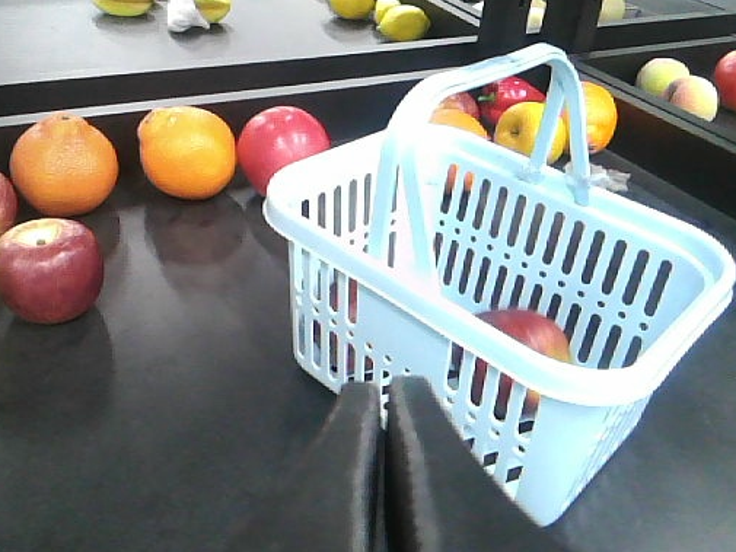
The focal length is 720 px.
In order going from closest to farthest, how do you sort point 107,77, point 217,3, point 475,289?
point 475,289 → point 107,77 → point 217,3

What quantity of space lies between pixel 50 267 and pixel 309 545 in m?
0.523

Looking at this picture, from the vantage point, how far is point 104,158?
0.688 m

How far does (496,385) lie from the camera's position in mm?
395

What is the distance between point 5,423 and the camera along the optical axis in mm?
490

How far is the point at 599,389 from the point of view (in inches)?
13.53

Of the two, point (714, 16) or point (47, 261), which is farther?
point (714, 16)

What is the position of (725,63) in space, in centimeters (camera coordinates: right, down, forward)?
(54.6, -32.5, 108.5)

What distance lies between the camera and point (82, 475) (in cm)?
46.2

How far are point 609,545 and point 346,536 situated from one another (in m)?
0.430

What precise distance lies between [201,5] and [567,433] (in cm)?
101.9

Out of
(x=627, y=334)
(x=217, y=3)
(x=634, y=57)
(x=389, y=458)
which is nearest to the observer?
(x=389, y=458)

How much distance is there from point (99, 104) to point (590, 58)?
0.676 meters

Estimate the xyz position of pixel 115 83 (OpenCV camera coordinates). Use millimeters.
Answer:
(-287, -219, 824)

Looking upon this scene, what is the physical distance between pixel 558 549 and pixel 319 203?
18.31 inches

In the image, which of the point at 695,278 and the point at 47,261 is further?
the point at 47,261

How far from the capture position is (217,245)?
68.4 centimetres

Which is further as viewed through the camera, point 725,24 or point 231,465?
point 725,24

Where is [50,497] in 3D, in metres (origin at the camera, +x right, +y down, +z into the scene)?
(-0.191, 0.133, 0.446)

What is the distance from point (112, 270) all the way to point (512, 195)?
35.2 cm

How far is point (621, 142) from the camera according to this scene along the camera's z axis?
92.4 cm

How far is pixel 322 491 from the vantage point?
8.3cm

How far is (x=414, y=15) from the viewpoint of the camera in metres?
1.202
